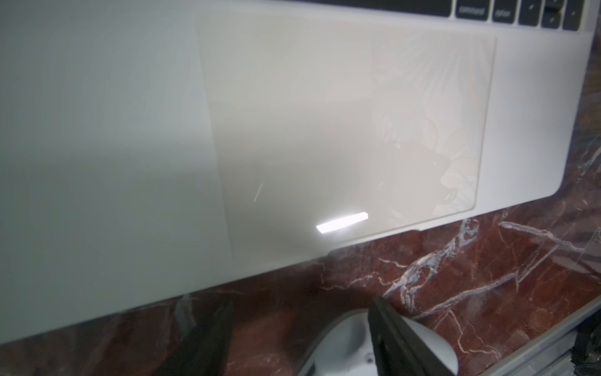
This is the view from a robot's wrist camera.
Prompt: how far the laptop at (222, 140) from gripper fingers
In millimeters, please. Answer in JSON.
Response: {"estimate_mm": 74}

